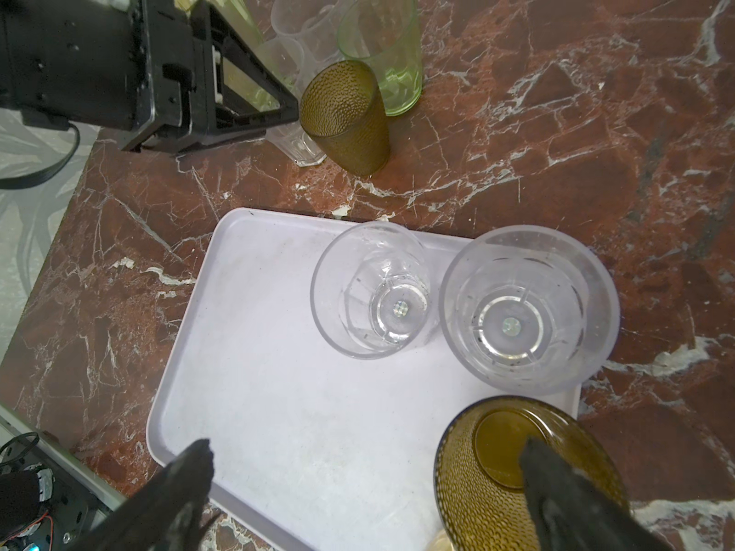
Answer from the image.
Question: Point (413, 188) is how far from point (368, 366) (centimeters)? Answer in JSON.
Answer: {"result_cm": 16.5}

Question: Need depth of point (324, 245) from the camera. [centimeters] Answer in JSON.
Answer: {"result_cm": 32.6}

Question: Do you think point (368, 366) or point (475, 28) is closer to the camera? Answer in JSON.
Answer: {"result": "point (368, 366)"}

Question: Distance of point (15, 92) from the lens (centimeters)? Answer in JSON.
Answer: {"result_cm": 13.9}

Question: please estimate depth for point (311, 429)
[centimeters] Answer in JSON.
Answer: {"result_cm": 28.0}

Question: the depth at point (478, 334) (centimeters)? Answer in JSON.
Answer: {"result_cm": 24.7}

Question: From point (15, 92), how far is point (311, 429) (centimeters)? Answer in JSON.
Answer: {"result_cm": 27.4}

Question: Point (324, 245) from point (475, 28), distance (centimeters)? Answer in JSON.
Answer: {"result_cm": 26.7}

